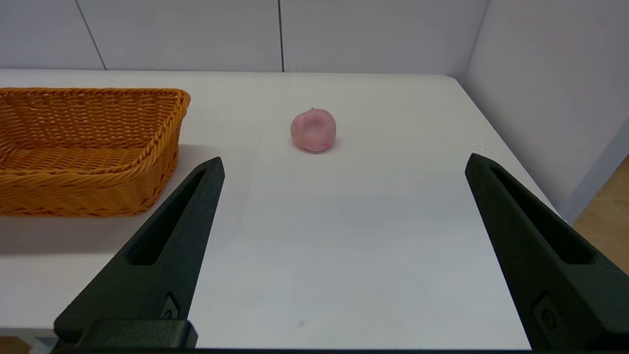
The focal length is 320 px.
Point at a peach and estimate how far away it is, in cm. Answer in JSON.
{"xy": [313, 130], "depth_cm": 45.0}
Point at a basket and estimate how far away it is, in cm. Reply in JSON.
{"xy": [83, 147], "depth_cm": 45.7}
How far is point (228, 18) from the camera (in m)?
0.630
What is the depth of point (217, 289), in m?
0.289
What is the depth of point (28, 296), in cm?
28.4
